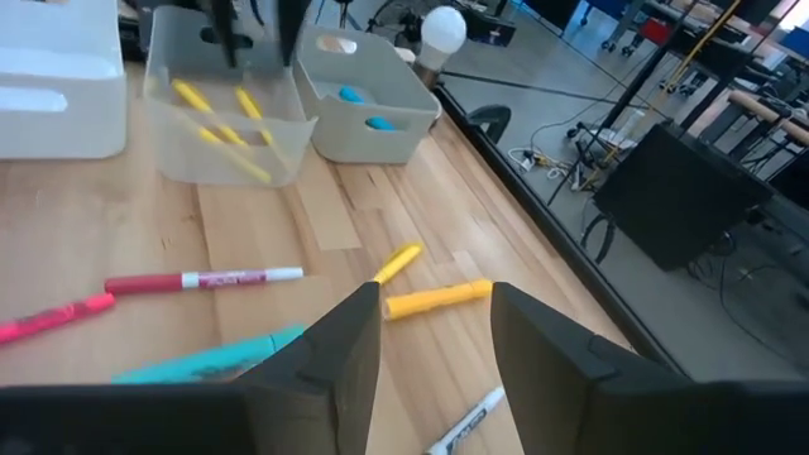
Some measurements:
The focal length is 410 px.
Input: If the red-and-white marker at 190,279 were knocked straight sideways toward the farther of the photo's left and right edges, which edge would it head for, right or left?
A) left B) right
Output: B
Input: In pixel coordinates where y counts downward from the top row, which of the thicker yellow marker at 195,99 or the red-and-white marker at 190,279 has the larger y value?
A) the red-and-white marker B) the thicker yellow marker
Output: A
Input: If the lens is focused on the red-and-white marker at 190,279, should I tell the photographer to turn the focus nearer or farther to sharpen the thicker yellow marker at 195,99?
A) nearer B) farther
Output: B
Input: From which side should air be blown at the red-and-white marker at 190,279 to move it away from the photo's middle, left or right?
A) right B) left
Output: A
